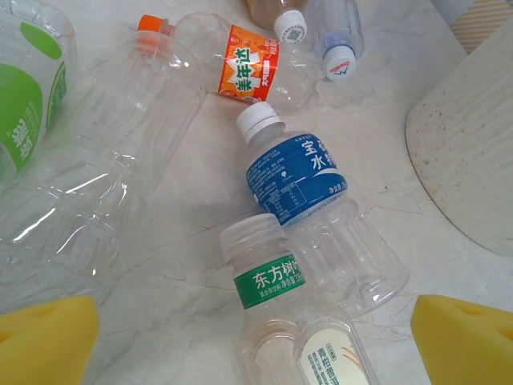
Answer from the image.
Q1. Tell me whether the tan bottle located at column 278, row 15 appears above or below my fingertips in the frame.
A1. above

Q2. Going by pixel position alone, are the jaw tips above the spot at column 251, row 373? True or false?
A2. true

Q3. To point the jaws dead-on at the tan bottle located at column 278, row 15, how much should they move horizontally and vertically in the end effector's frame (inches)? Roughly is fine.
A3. right: 1 inch, then up: 4 inches

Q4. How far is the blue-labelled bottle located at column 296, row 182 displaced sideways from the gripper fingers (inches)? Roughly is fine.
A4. right: 1 inch

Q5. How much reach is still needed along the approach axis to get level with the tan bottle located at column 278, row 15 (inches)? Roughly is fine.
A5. 12 inches

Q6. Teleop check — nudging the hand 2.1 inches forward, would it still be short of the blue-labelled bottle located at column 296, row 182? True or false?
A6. true

